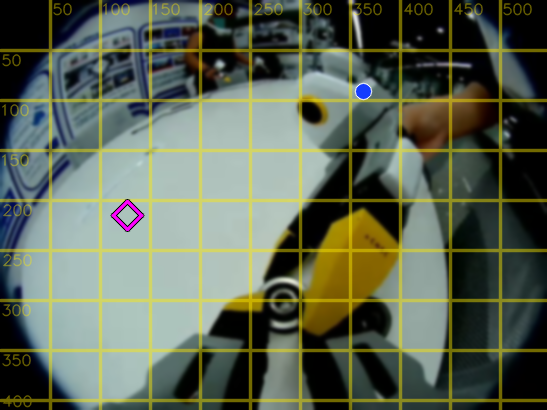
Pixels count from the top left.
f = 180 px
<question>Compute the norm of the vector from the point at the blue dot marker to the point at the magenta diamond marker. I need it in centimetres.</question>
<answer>32.2</answer>
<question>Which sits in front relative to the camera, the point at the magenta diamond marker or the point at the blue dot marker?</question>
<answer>point at the blue dot marker</answer>
